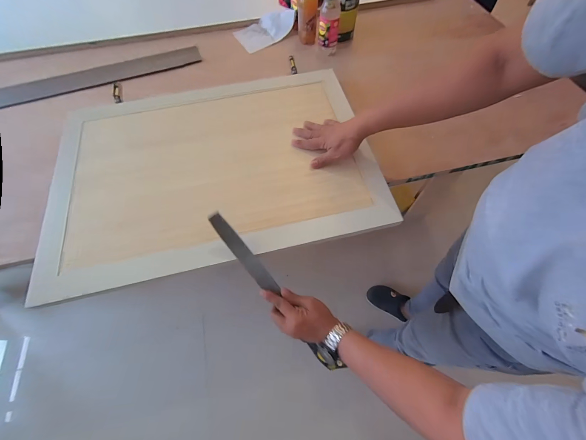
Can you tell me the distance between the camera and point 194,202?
50.8 centimetres

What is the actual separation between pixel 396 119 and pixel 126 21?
1.389 meters

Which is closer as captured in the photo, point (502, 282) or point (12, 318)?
point (502, 282)

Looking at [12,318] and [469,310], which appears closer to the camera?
[469,310]

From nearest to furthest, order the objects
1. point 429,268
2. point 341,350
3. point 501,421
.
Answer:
1. point 501,421
2. point 341,350
3. point 429,268

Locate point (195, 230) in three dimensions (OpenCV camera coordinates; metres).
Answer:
(-0.187, 0.020, 0.483)

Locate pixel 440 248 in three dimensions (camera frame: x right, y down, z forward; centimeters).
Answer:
(66.6, 12.8, 113.3)

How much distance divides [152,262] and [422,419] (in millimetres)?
471

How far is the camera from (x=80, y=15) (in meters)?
1.074

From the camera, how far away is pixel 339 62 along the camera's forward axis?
732 millimetres

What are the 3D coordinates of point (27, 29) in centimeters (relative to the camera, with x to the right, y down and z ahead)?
(-112.1, -80.4, 106.0)

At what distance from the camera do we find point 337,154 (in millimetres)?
510

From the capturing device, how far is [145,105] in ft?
2.024

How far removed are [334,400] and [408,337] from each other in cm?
42.5

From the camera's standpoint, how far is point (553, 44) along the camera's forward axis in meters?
0.245

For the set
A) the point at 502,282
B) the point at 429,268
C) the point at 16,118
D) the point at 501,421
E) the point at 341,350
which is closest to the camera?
the point at 501,421

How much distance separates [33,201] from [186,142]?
1.138 feet

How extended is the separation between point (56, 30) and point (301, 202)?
4.731ft

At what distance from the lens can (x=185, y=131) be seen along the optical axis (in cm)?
58.3

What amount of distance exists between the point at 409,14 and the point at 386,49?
204 mm

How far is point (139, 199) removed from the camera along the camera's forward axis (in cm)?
51.1

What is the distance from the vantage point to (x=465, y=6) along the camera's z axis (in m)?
0.840

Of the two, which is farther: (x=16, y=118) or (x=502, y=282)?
(x=16, y=118)
